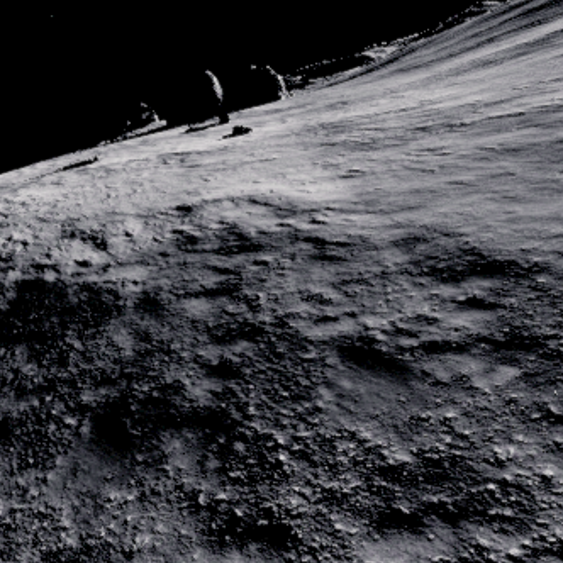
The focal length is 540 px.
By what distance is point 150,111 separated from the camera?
146ft

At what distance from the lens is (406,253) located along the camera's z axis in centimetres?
1149

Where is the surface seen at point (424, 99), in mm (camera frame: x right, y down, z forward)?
(8074, -10643, 31675)

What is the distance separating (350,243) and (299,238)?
149 centimetres

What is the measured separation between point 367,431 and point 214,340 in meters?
3.76

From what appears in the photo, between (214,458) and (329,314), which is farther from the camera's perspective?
(329,314)

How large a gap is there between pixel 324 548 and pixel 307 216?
10148 millimetres

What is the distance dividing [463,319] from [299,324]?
8.51 feet

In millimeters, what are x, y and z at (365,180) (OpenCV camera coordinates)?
(2481, -3194, 17003)

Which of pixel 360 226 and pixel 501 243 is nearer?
pixel 501 243

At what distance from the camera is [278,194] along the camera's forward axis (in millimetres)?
17746

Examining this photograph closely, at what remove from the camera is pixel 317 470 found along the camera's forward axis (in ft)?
22.8

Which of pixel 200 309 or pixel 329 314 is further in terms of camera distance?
pixel 200 309

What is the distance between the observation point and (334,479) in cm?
676

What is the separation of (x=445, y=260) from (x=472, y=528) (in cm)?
575

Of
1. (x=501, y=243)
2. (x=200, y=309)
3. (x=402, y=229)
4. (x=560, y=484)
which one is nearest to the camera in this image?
(x=560, y=484)

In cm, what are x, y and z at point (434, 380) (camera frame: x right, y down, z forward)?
(190, 119, 777)

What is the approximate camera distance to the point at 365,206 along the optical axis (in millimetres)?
14829

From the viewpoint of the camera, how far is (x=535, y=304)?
8680 millimetres

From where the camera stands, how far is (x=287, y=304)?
35.1 feet

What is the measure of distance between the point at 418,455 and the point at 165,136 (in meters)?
54.0

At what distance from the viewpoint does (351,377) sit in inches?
326

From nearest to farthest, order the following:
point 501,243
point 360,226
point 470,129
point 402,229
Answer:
point 501,243 < point 402,229 < point 360,226 < point 470,129
